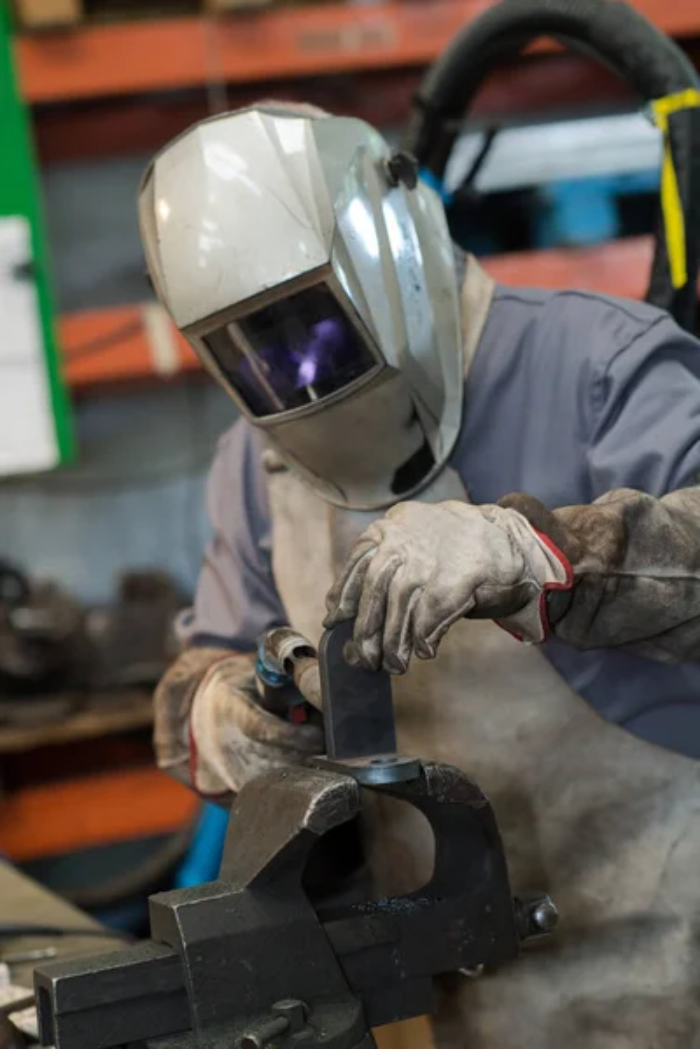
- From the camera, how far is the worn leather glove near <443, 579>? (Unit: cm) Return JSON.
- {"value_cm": 137.2}
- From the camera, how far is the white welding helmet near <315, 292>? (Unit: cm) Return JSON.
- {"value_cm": 160.9}
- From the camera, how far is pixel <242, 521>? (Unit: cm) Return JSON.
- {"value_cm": 186.1}
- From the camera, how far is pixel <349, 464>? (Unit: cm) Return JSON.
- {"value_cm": 170.4}
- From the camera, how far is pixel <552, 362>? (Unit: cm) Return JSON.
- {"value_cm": 165.7}
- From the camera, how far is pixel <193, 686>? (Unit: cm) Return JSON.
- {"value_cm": 180.9}
